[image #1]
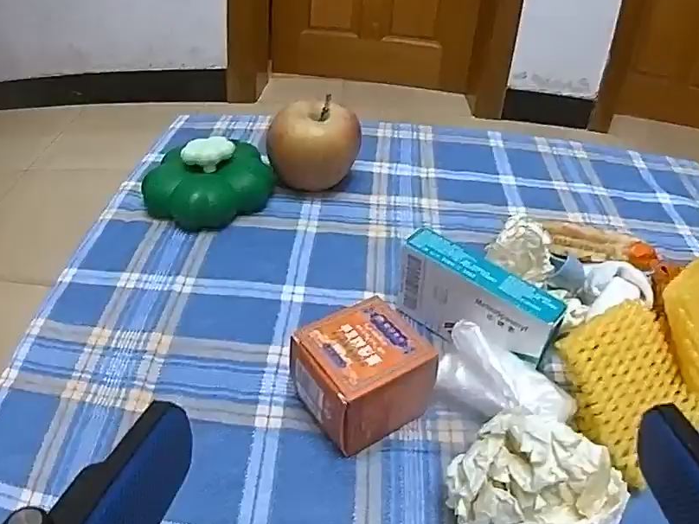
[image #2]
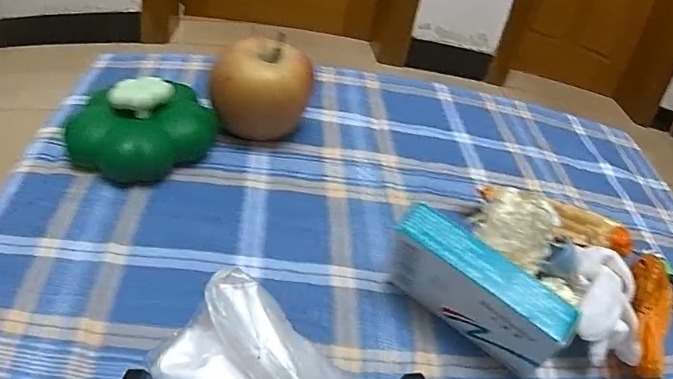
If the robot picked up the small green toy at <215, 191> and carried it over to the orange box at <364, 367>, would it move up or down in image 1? down
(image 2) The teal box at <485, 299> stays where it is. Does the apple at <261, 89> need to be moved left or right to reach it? right
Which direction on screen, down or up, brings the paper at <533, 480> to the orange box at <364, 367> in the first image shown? up
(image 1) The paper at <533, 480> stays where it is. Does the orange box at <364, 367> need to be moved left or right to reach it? right
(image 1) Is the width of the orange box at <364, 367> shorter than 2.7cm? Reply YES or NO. NO
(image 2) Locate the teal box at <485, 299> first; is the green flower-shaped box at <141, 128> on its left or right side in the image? left
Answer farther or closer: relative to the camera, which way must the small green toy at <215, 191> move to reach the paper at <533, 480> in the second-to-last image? closer
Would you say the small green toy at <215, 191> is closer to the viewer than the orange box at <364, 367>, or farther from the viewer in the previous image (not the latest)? farther
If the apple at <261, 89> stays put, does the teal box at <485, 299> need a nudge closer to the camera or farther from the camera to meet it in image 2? farther
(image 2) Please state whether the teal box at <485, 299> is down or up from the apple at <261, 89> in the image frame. down
